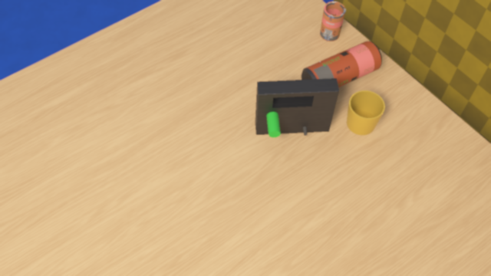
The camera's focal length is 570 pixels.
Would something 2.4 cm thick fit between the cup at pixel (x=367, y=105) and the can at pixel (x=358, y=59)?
yes

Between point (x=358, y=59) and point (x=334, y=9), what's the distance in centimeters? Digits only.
12.3

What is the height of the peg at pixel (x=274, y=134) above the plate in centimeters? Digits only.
3.5

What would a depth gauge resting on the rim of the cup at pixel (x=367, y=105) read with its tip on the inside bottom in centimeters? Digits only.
4.4

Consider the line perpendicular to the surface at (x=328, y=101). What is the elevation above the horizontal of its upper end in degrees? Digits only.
0

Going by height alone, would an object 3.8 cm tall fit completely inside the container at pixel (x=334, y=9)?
yes

